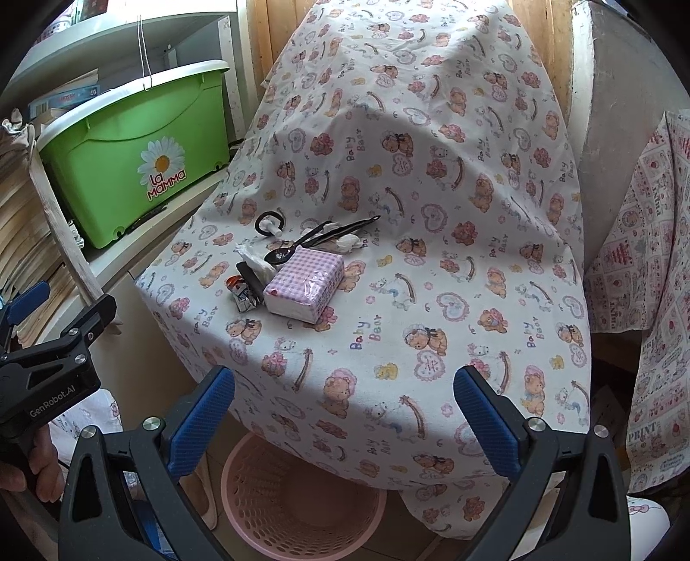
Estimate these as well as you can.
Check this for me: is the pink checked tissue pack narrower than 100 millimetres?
Yes.

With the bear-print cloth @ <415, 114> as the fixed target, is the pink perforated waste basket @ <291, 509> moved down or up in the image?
Up.

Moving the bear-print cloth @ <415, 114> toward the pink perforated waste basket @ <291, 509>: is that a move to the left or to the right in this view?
Left.

